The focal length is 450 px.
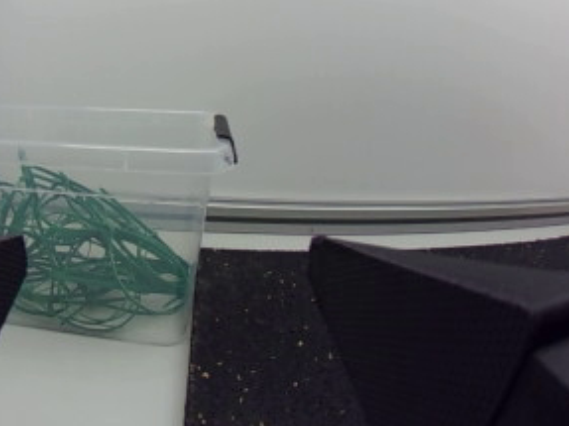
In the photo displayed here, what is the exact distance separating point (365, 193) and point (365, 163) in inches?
1.84

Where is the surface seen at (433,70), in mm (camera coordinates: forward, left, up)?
(640, -236, 203)

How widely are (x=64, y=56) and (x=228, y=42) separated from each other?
0.769 feet

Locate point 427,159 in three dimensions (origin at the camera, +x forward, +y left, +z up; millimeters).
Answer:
(687, -229, 75)

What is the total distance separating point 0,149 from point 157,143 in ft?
0.668

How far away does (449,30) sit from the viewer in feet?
2.044

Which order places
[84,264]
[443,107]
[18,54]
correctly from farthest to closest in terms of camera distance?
[443,107] > [18,54] > [84,264]

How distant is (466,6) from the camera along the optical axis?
61.5 cm

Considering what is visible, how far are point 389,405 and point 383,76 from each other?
0.607 metres

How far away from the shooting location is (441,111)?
665 millimetres

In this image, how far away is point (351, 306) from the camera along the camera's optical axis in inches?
3.89

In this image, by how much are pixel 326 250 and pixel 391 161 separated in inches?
23.40

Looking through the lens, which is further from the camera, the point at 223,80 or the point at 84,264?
the point at 223,80

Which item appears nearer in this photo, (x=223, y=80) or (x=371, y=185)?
(x=223, y=80)

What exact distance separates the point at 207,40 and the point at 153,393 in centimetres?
45.4

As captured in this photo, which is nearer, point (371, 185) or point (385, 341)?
point (385, 341)

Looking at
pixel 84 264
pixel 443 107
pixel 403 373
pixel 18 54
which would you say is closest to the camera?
pixel 403 373

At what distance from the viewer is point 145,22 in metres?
0.546

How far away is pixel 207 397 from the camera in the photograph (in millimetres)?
300

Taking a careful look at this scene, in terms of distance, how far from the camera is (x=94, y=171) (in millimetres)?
285

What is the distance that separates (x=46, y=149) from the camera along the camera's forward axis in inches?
10.63

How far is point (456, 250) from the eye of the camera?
1.900 ft

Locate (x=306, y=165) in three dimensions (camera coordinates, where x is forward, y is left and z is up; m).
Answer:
(0.657, -0.032, 0.068)
